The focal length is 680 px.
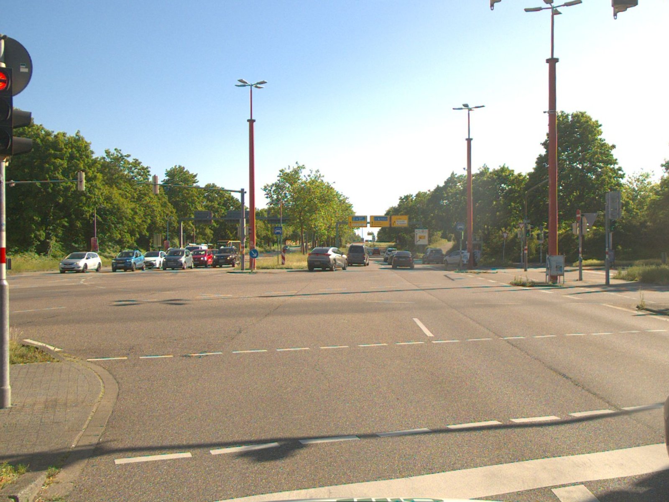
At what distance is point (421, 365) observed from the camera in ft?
30.5

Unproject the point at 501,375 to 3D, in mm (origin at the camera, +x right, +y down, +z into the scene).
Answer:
(2090, 1490, 8396)

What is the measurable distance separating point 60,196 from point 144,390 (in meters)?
59.9

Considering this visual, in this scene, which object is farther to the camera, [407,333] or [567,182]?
[567,182]

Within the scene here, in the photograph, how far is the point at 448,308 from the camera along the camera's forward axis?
17.6m

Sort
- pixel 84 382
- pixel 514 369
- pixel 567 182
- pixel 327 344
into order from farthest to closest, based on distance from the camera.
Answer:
1. pixel 567 182
2. pixel 327 344
3. pixel 514 369
4. pixel 84 382

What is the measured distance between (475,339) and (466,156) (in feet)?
146

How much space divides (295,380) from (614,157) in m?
64.3

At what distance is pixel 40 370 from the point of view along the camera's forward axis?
29.3 ft

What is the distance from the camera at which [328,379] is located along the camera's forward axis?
27.0 ft

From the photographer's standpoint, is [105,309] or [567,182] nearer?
[105,309]

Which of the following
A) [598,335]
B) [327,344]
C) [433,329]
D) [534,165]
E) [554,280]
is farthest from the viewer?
[534,165]

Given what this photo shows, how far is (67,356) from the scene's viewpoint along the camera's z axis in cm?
1011

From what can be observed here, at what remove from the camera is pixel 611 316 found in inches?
624

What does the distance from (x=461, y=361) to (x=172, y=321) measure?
7.13 meters

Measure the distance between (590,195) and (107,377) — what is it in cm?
6324

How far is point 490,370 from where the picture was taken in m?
8.78

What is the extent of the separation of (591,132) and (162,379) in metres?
62.5

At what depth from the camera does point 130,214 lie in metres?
78.1

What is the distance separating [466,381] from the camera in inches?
319

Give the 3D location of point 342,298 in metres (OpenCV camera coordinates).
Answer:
(0.26, 1.40, 20.60)

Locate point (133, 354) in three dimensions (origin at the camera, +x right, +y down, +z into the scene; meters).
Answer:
(-3.01, 1.48, 10.24)
